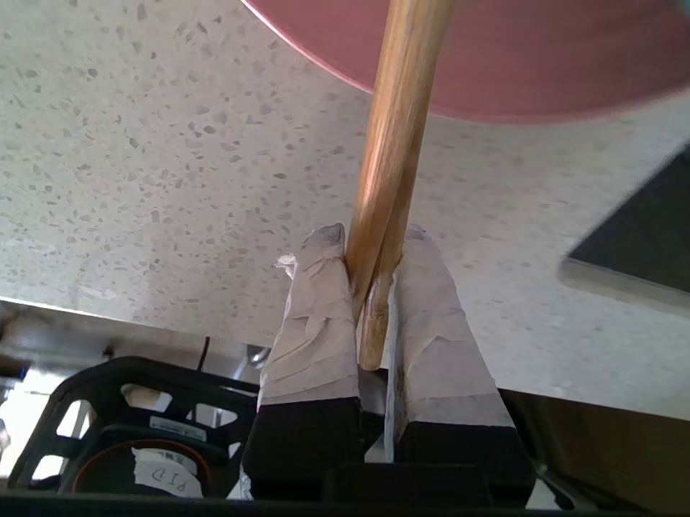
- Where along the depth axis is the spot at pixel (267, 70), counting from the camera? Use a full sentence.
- From where the picture was taken, the spot at pixel (267, 70) is about 14.8 cm away.
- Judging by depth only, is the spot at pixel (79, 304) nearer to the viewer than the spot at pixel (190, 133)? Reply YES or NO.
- NO
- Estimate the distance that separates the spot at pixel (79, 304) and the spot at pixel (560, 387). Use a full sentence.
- The Euclidean distance from the spot at pixel (79, 304) to the spot at pixel (560, 387) measures 31.3 cm.
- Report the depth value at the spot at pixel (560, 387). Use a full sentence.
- The z-distance from the camera to the spot at pixel (560, 387) is 33.3 cm.
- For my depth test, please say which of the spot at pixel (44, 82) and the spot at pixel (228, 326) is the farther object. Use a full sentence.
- In this photo, of the spot at pixel (44, 82) and the spot at pixel (228, 326), the more distant one is the spot at pixel (228, 326).
